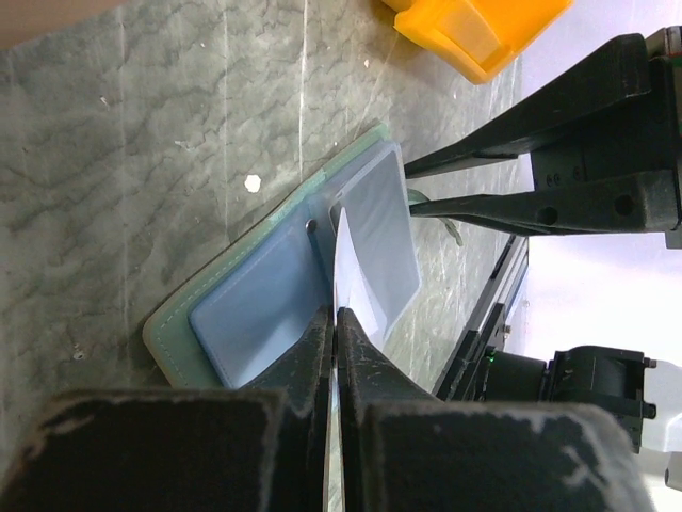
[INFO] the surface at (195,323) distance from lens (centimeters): 12
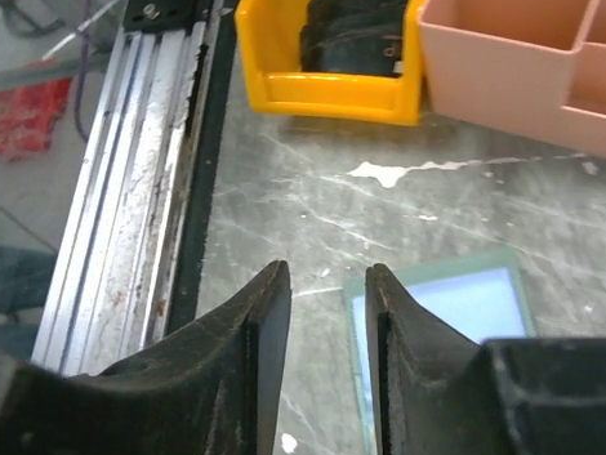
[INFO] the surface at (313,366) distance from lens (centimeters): 31
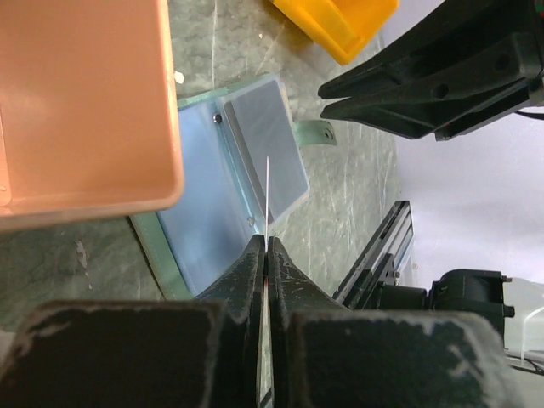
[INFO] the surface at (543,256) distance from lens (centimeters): 58
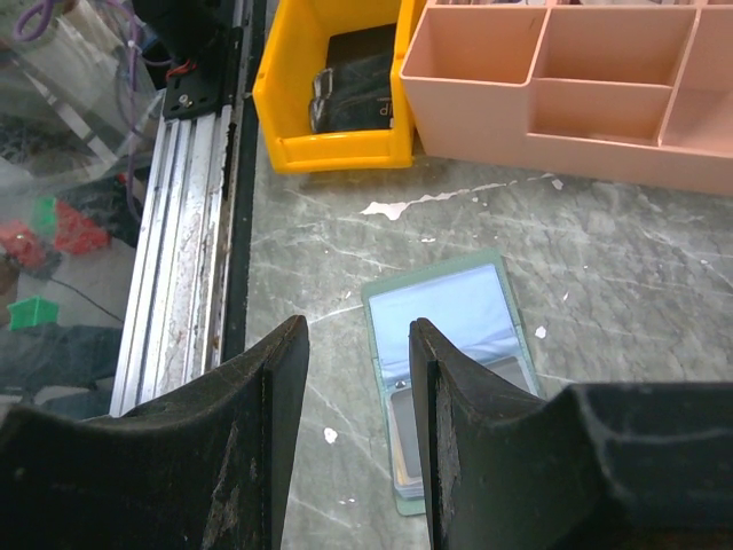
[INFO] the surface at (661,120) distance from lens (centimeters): 28
